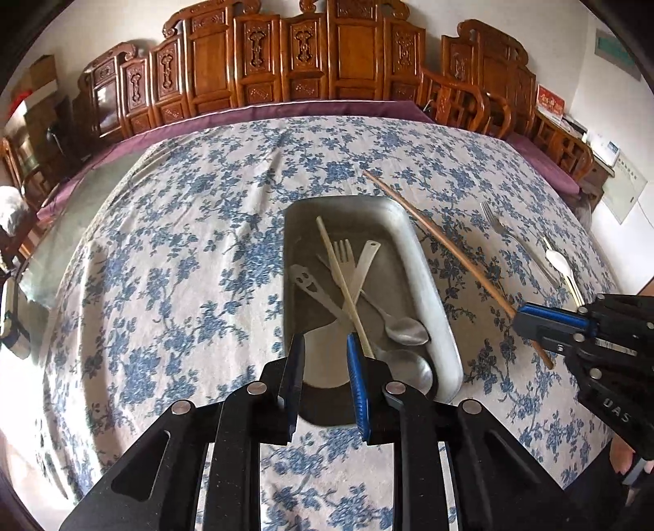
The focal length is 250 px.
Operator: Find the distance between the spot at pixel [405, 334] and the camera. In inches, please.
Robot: 8.2 in.
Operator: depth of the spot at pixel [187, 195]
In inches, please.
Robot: 13.6 in.
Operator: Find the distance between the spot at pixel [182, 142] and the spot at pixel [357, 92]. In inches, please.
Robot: 35.1 in.
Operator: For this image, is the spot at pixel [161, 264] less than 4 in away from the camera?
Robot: No.
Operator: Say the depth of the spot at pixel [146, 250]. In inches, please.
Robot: 11.0 in.
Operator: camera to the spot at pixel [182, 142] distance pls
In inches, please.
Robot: 18.9 in.
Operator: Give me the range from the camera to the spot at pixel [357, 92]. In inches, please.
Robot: 38.0 in.
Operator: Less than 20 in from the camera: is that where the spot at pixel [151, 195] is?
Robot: Yes.
